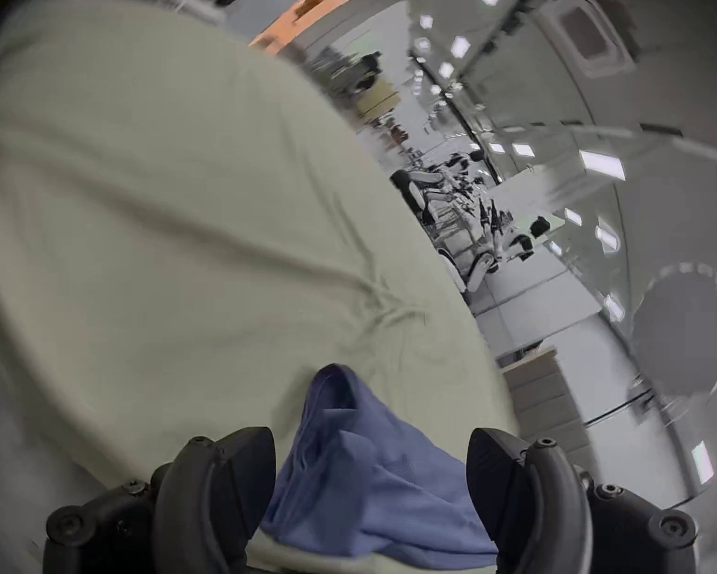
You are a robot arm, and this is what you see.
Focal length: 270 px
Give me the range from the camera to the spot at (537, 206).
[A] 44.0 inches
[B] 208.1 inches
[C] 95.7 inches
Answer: [B] 208.1 inches
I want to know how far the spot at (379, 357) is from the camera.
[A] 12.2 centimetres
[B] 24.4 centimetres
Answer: [B] 24.4 centimetres
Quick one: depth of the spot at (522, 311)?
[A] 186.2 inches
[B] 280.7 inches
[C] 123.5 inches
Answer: [C] 123.5 inches
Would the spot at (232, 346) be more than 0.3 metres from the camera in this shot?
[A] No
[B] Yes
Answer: [A] No
